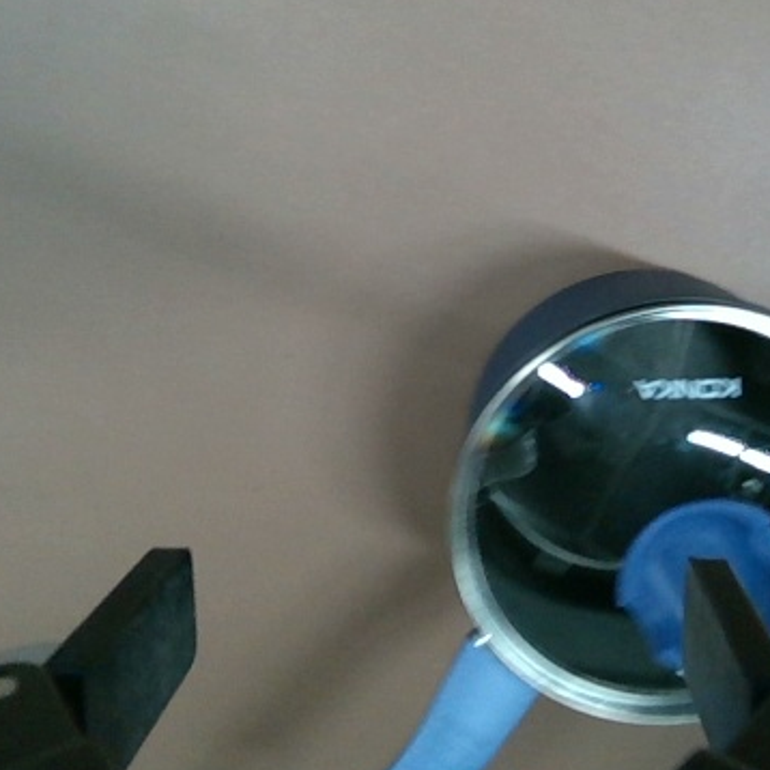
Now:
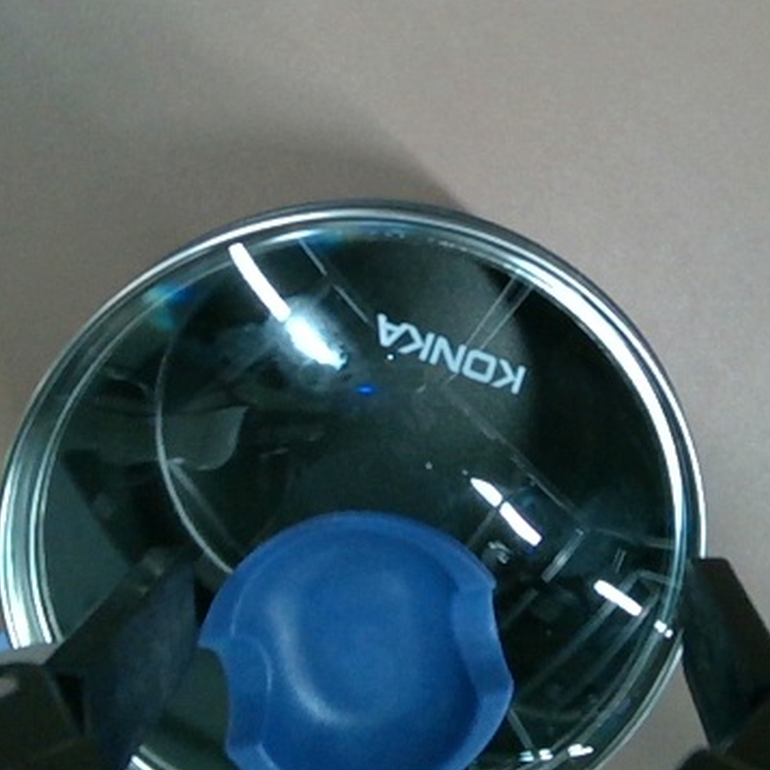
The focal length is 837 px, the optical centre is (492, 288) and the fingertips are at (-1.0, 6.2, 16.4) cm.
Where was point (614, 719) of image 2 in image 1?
out of view
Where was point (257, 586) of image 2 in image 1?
[640, 565]
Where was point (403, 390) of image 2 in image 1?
[667, 421]
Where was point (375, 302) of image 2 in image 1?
[631, 374]
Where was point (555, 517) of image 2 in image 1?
out of view
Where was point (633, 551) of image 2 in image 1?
out of view
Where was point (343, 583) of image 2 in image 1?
[682, 546]
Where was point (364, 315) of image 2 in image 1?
[627, 385]
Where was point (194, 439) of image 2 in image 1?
[534, 488]
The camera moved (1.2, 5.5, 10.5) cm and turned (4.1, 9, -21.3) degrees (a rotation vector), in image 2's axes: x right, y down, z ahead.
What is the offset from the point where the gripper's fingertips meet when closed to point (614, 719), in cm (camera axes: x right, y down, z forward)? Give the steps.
Match in image 1: out of view, so can't triangulate
Depth by eye ≈ 22.4 cm
Right of the camera = (x - centre x) * depth / focal length = (614 - 492) * 22.4 / 837 = 3.3 cm
Down from the camera = (y - centre y) * depth / focal length = (719 - 288) * 22.4 / 837 = 11.5 cm
Offset = (right, down, depth) - fingertips = (3.3, 11.5, 22.4) - (-1.0, 6.2, 16.4) = (4.3, 5.3, 6.0) cm
Would the fingertips close on that exact spot? no
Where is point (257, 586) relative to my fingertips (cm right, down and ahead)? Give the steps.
Match in image 1: (640, 565)
Lens distortion: small
Without the rotation = (640, 565) rotated by (-4.1, -9, 21.3) degrees = (388, 642)
Disparity in x = 388 - 257 = 131 px
Pixels from centre = 388 - 492 = -104 px
Depth = (focal length * move right - pixels from centre * move ahead) / disparity = (837 * 1.2 - (-104) * 10.5) / 131 = (1004.4 - (-1092)) / 131 = 2096.4 / 131 = 16.0 cm
Right of the camera = (x - centre x) * depth / focal length = (257 - 492) * 16.0 / 837 = -4.5 cm
Down from the camera = (y - centre y) * depth / focal length = (586 - 288) * 16.0 / 837 = 5.7 cm
Offset = (right, down, depth) - fingertips = (-4.5, 5.7, 16.0) - (-1.0, 6.2, 16.4) = (-3.5, -0.5, -0.4) cm
Would the fingertips close on that exact spot? maybe
